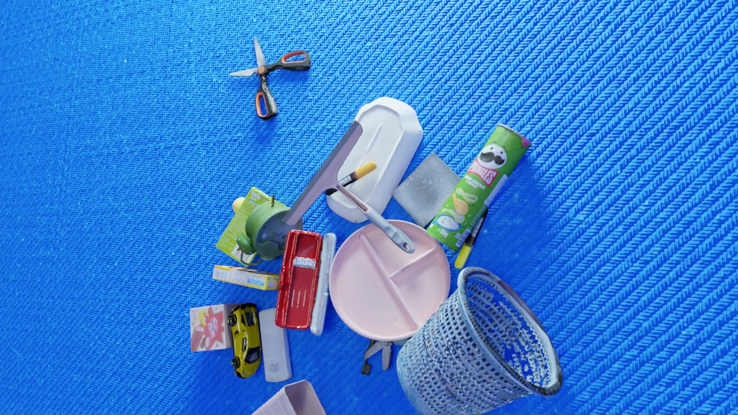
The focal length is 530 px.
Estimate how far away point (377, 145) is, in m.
1.05
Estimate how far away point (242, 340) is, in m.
1.09
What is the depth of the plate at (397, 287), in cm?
98.8
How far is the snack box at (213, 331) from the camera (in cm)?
114.1
